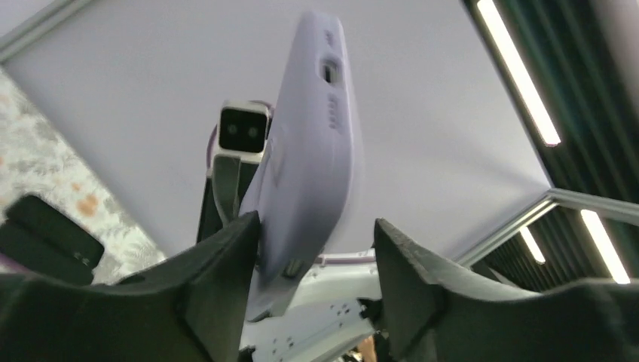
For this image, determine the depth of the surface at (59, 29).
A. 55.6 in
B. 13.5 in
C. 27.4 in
C
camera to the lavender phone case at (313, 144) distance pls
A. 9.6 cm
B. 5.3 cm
A
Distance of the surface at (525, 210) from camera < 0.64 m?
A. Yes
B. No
B
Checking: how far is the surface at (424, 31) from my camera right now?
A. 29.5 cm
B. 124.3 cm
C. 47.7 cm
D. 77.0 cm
D
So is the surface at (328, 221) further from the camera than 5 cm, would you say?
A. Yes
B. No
A
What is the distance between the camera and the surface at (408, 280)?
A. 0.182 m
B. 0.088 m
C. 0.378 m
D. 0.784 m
B
